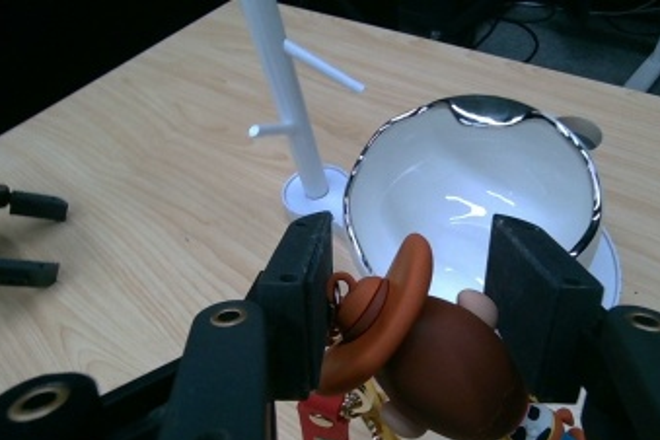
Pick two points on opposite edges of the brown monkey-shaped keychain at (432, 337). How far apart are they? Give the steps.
Physical span ≈ 3.6 cm
Edges: (337, 328), (502, 344)
Span in the image = √((502 - 337)² + (344 - 328)²) = 166 px
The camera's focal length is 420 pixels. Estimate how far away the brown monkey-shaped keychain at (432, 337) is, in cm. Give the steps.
Distance from the camera = focal length · physical span / span in the image = 420 · 3.6 / 166 = 9.1 cm
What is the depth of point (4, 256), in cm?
36.7
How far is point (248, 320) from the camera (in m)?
0.07
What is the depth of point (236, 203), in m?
0.37
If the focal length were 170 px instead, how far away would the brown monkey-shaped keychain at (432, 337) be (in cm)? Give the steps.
Distance from the camera = focal length · physical span / span in the image = 170 · 3.6 / 166 = 3.7 cm
